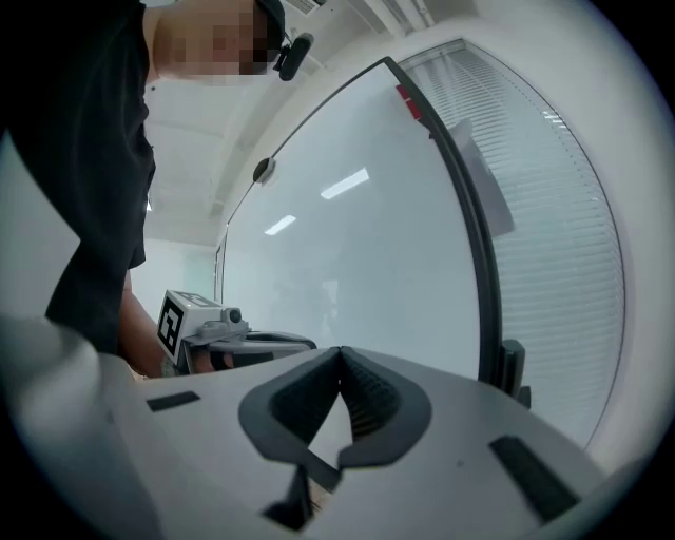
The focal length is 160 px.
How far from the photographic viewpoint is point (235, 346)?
0.425ft

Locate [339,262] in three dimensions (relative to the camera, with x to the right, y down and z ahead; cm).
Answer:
(0.0, -1.2, 25.2)

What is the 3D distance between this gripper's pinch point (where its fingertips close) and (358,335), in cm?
12.2

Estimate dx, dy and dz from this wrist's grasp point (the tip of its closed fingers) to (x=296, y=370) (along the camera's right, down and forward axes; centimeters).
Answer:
(-1.3, -0.5, -3.9)

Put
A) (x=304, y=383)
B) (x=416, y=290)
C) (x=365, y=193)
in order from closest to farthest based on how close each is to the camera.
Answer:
(x=304, y=383), (x=416, y=290), (x=365, y=193)

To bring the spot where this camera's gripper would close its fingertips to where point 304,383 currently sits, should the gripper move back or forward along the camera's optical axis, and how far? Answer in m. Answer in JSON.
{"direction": "back", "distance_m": 0.044}

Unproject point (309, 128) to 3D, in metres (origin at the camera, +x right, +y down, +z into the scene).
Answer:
(-0.084, -0.402, 0.360)

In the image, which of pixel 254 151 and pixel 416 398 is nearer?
pixel 416 398

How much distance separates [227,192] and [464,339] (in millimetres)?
4321

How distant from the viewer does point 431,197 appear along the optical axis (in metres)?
0.161

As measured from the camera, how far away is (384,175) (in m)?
0.205

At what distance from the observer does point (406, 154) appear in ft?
0.595

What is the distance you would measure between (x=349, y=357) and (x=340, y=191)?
0.842 feet

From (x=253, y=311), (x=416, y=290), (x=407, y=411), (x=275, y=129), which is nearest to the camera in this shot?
(x=407, y=411)

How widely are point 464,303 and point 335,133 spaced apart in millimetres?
385

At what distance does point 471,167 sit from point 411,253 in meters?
0.122

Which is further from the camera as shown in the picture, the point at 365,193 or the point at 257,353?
the point at 365,193

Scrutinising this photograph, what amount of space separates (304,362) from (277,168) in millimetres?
578

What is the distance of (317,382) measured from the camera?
0.239 ft

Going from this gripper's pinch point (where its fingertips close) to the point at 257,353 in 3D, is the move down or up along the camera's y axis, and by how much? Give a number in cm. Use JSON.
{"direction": "down", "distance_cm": 2.6}

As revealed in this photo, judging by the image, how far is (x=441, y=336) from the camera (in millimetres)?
145

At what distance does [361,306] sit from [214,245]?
16.138 feet

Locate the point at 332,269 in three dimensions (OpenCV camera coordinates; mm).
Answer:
(-10, 0, 259)

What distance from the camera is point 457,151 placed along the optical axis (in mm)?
133

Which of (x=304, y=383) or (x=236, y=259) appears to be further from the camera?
(x=236, y=259)

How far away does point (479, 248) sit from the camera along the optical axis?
0.402ft

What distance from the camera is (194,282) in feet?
10.893
